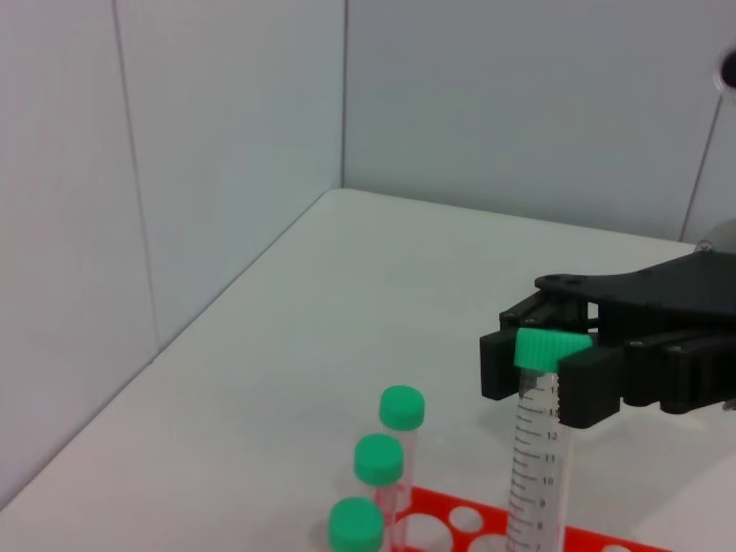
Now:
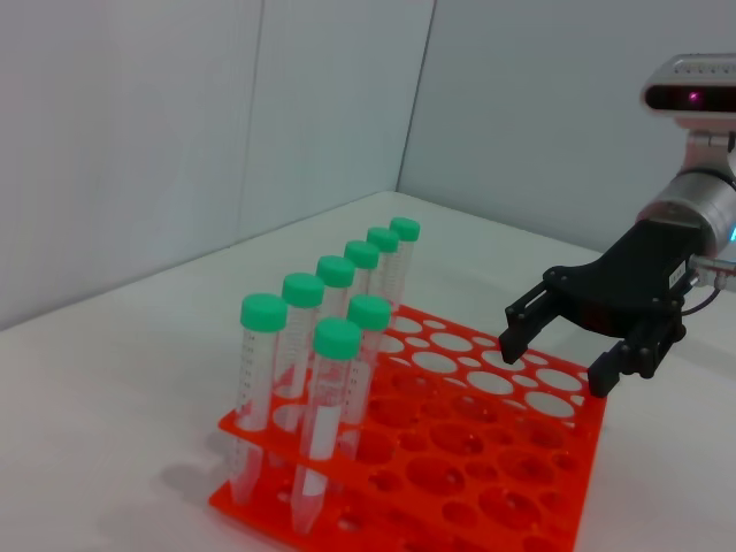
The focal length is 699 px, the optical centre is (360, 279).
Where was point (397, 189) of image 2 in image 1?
[343, 184]
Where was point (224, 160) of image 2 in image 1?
[115, 268]
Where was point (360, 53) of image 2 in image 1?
[270, 48]
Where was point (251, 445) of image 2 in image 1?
out of view
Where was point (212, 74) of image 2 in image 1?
[65, 173]
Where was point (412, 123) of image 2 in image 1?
[348, 101]
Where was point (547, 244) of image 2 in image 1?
[536, 230]
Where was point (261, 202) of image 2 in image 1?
[180, 288]
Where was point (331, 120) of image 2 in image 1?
[250, 145]
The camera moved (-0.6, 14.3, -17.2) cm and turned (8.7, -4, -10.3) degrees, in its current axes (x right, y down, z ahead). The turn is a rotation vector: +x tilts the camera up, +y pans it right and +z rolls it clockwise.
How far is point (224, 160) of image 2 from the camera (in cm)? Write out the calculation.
Same point in image 1: (115, 268)
Lens distortion: small
With the camera's turn undone = (115, 268) rotated by (-8.7, 4, 10.3) degrees = (164, 334)
Shift in y = 334 - 160 = 174 px
Pixels from centre = 334 - 279 = 55 px
Depth = (focal length * move down - pixels from centre * move ahead) / shift = (699 * 14.3 - 55 * (-17.2)) / 174 = (9995.7 - (-946)) / 174 = 10941.7 / 174 = 62.9 cm
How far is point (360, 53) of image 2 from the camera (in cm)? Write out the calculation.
Same point in image 1: (270, 48)
Lens distortion: small
With the camera's turn undone = (270, 48) rotated by (-8.7, 4, 10.3) degrees = (353, 154)
Shift in y = 154 - 53 = 101 px
Pixels from centre = 154 - 279 = -125 px
Depth = (focal length * move down - pixels from centre * move ahead) / shift = (699 * 14.3 - (-125) * (-17.2)) / 101 = (9995.7 - 2150) / 101 = 7845.7 / 101 = 77.7 cm
